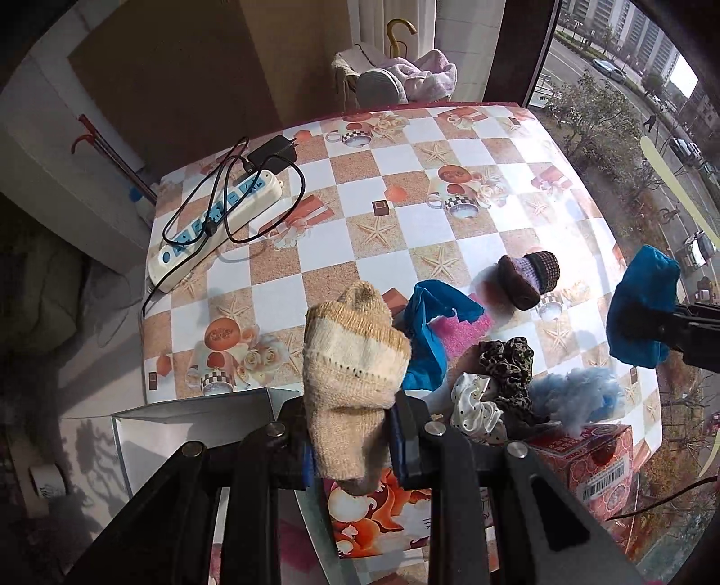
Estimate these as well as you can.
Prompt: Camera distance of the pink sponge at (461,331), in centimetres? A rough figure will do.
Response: 27 centimetres

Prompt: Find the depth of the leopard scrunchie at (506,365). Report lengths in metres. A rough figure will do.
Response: 0.23 metres

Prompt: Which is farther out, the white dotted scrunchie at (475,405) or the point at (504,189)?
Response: The point at (504,189)

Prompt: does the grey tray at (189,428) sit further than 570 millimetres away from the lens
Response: Nope

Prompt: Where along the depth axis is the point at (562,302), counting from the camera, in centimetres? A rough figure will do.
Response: 29 centimetres

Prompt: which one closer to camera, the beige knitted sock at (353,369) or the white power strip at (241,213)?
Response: The beige knitted sock

